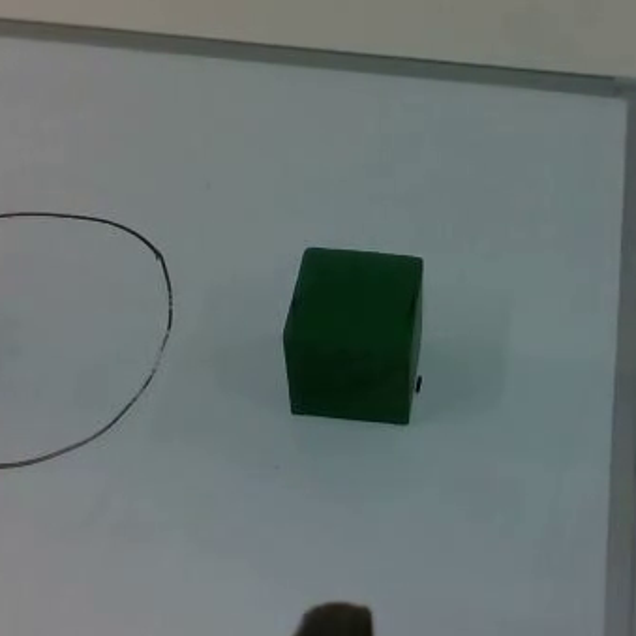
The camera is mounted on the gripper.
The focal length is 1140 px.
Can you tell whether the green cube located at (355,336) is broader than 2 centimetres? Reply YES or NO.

YES

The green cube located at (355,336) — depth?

43.0 centimetres

